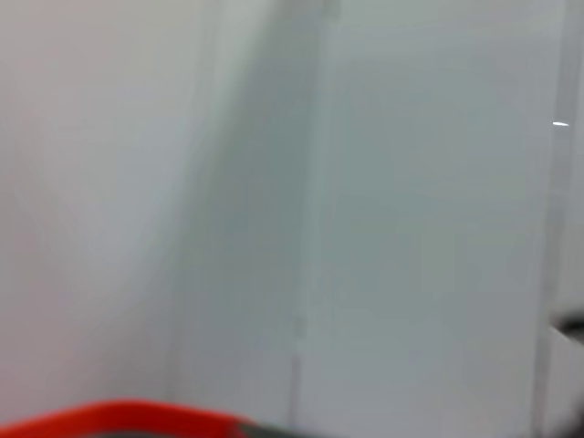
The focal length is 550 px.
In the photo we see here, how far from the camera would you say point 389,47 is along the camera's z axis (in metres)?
0.891

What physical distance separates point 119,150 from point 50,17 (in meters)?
0.135

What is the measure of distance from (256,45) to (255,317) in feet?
1.277

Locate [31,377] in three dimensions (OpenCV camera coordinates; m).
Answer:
(-0.216, 0.131, 0.476)

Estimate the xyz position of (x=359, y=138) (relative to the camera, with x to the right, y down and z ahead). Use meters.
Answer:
(0.119, -0.139, 0.913)

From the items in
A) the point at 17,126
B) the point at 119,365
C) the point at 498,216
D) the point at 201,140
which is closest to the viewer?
the point at 17,126

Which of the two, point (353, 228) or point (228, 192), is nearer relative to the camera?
point (228, 192)

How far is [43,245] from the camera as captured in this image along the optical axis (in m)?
0.479

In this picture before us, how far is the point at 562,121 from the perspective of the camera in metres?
0.814

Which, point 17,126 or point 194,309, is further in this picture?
point 194,309

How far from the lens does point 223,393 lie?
75.9 cm

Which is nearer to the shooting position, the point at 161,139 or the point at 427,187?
the point at 161,139

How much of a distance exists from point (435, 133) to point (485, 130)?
2.88 inches

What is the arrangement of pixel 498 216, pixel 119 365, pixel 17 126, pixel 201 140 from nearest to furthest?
pixel 17 126 → pixel 119 365 → pixel 201 140 → pixel 498 216

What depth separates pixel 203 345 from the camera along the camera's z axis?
0.708 metres

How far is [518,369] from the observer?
830mm

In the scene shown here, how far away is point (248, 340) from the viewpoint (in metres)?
0.804

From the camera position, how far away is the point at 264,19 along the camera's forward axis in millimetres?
786

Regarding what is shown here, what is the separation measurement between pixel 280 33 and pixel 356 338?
1.624ft

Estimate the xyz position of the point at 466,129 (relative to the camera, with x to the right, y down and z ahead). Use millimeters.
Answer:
(277, -144, 859)

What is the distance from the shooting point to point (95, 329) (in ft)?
1.775

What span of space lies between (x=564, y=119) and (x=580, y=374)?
36.6cm

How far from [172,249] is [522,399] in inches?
22.02
